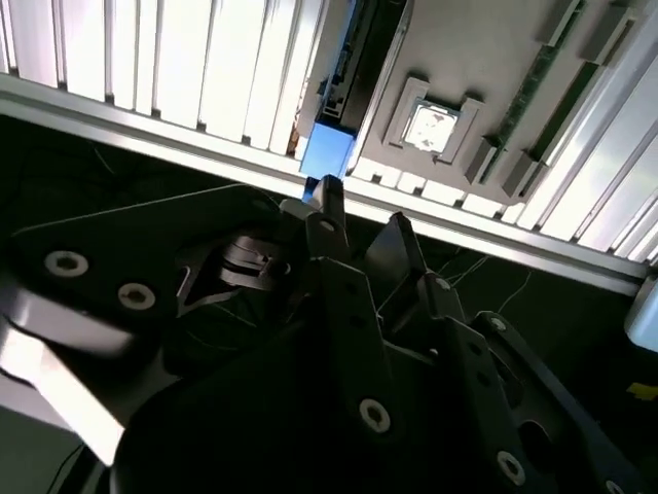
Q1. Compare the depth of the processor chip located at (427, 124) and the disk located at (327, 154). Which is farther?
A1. the processor chip

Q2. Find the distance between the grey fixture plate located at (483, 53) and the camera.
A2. 29.6 centimetres

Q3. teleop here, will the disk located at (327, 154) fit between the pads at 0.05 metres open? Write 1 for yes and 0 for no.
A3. 1

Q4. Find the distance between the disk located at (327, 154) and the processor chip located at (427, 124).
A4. 15.6 centimetres

